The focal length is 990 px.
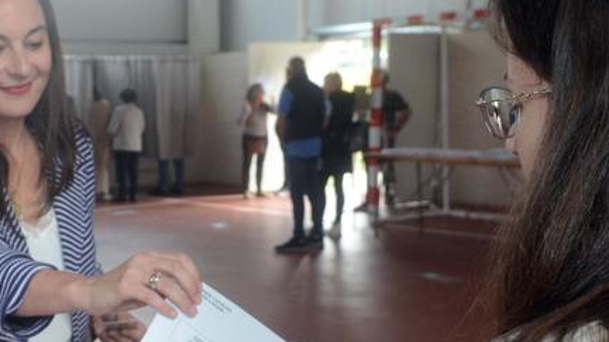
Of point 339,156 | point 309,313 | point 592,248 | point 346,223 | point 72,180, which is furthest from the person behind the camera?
point 346,223

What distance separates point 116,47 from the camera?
14418mm

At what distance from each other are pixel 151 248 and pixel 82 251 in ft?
22.9

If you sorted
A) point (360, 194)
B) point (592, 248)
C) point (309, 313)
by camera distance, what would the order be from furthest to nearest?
1. point (360, 194)
2. point (309, 313)
3. point (592, 248)

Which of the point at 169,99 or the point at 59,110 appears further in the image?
the point at 169,99

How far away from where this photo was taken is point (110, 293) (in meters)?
1.15

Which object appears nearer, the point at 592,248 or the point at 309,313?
the point at 592,248

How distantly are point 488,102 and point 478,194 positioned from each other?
10.8m

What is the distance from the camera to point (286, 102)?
322 inches

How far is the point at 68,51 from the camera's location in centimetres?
1380

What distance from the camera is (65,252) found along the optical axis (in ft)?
5.06

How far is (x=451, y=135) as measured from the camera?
11491 millimetres

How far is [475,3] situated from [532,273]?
37.7ft

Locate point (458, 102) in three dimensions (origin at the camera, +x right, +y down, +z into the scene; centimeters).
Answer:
(172, -77, 1142)

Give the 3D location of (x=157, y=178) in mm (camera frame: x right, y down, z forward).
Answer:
(-2185, 101, 14559)

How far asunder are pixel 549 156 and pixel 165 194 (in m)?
13.0

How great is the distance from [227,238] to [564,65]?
8494 mm

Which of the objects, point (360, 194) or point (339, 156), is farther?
point (360, 194)

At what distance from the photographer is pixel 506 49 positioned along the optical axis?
856mm

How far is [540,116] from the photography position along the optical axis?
2.75 feet

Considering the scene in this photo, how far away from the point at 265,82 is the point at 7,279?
11827 mm

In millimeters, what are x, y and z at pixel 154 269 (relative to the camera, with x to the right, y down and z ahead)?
(-174, 114, 1130)

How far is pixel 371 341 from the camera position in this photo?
528cm
